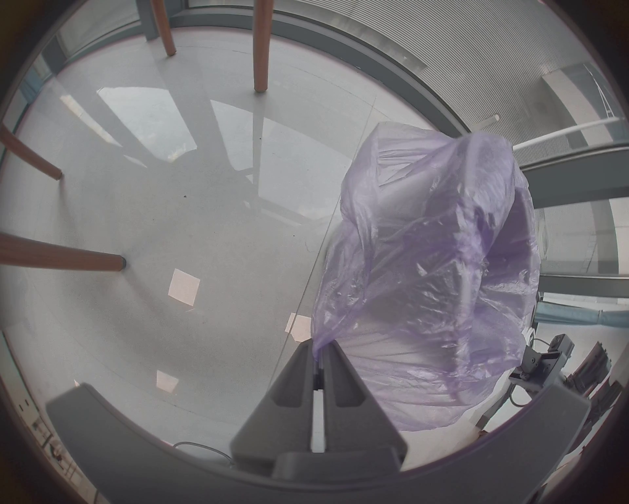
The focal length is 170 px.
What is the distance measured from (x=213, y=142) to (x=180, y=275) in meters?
0.231

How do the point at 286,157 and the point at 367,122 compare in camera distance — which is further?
the point at 367,122

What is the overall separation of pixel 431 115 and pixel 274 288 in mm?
655

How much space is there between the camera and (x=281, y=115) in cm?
27.1

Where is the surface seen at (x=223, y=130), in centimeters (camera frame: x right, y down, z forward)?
(-16.2, -21.9, 24.2)

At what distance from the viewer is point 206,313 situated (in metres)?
0.240

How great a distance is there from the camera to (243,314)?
257 millimetres

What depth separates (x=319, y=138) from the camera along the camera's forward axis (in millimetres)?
292

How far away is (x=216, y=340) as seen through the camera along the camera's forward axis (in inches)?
9.56

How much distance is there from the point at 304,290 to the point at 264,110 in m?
0.347

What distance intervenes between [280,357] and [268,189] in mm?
293

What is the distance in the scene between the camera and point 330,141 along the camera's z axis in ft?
0.975

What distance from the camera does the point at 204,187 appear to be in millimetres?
238

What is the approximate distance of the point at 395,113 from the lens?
351 millimetres

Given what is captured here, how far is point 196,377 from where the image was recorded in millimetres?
228

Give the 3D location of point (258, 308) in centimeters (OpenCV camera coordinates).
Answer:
(-9.0, 9.1, 26.3)

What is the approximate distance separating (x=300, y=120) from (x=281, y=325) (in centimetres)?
38.3

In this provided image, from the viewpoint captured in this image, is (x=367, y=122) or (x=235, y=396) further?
(x=367, y=122)

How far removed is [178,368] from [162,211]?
278mm

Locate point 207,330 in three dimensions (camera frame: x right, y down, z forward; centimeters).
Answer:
(-17.6, 12.9, 23.9)
